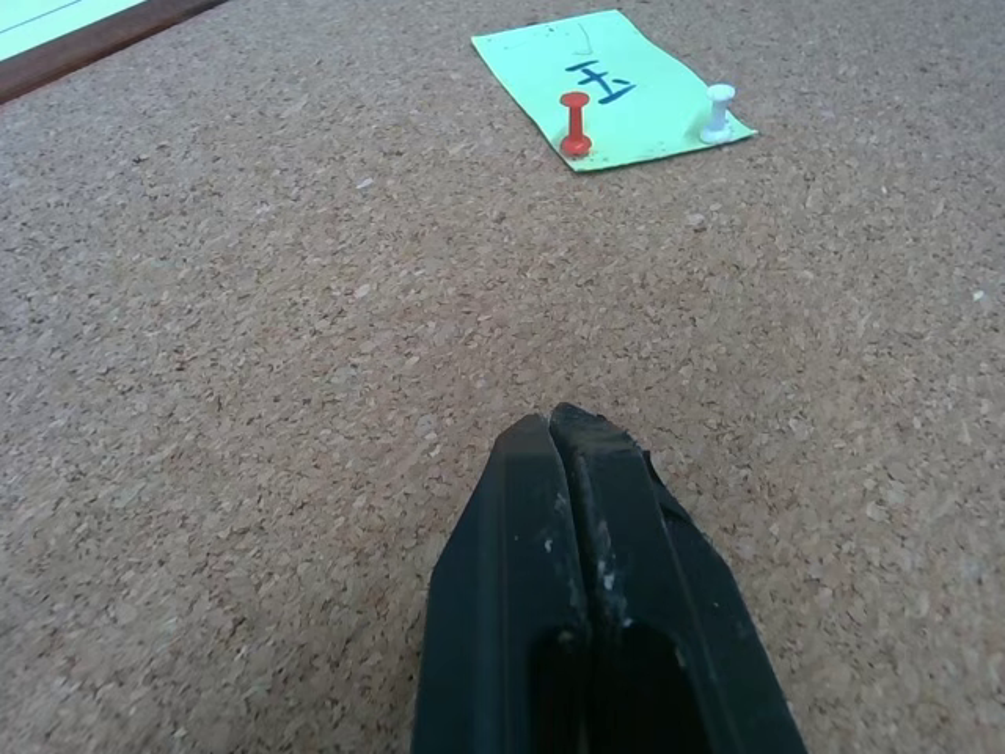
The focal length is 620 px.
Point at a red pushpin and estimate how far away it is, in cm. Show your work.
Position in the image: (577, 145)
Endpoints: (576, 91), (576, 156)
Size in the image = 156 − 91 = 65 px
Actual size ≈ 1.5 cm
Depth = focal length × actual size / size in the image = 620 × 1.5 / 65 = 14.3 cm
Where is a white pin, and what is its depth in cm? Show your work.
Position in the image: (716, 132)
Endpoints: (715, 144), (719, 84)
Size in the image = √((719 − 715)² + (144 − 84)²) = 60 px
Actual size ≈ 1.4 cm
Depth = focal length × actual size / size in the image = 620 × 1.4 / 60 = 14.5 cm
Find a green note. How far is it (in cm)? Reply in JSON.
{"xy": [647, 110], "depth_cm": 16.3}
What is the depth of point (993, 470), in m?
0.10
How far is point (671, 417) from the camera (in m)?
0.11
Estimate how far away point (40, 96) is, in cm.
16.9
